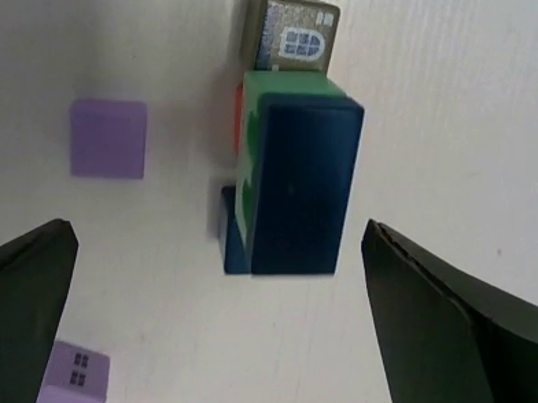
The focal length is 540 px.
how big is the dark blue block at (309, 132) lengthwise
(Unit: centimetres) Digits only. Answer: 5.9
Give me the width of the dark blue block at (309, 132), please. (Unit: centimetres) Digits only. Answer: 3.0
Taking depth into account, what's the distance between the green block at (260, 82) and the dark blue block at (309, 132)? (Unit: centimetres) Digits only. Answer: 2.9
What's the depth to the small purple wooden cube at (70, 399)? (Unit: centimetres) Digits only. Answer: 24.4
